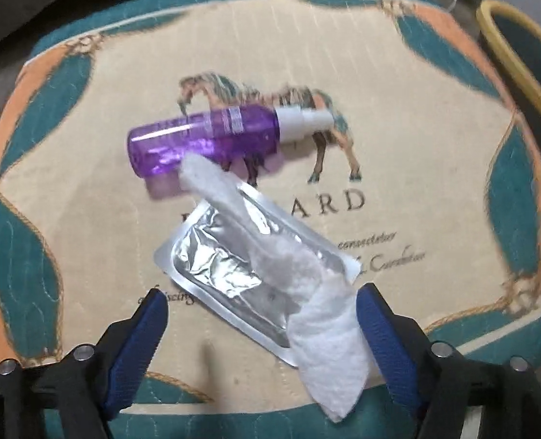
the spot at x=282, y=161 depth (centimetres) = 18.6
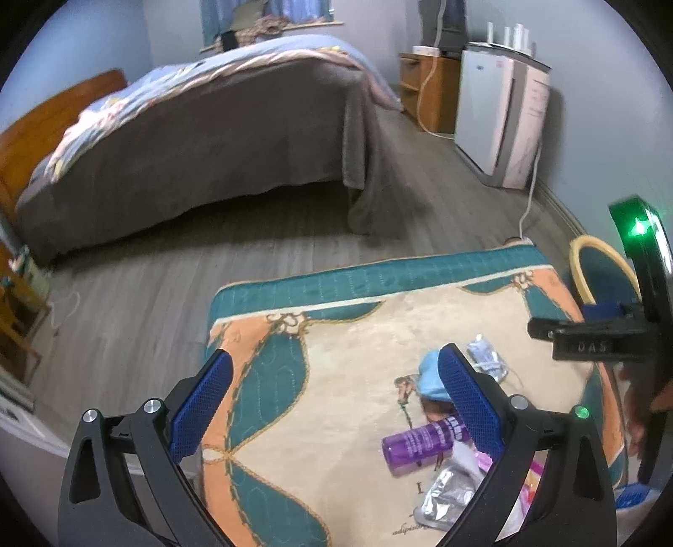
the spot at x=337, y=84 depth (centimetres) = 47.0
